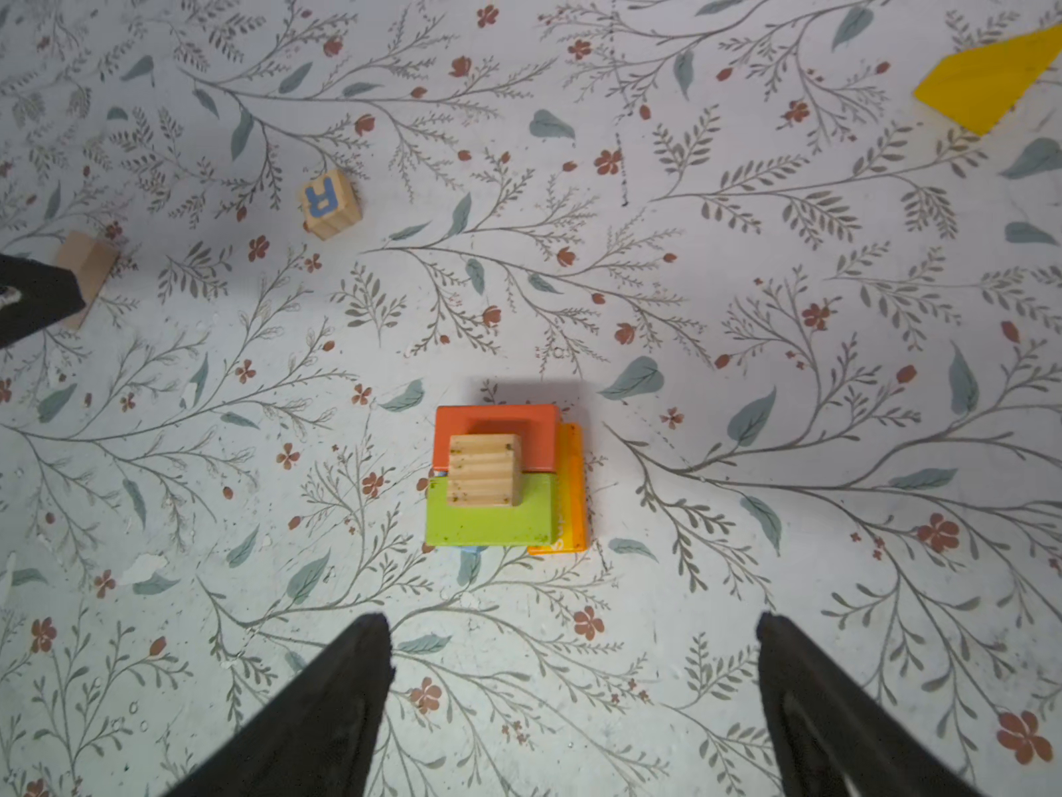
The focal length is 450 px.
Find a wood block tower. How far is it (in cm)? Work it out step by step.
Location: (500, 483)
Endpoints: (448, 470), (521, 470)
Size in pixels = 521 - 448 = 73 px
Real size ≈ 3.3 cm
Depth = focal length * real size / size in pixels = 450 * 3.3 / 73 = 20.3 cm
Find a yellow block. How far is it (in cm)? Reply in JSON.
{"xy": [997, 75], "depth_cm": 20.9}
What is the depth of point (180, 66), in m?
0.345
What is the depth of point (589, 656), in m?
0.213
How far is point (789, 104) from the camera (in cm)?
25.3
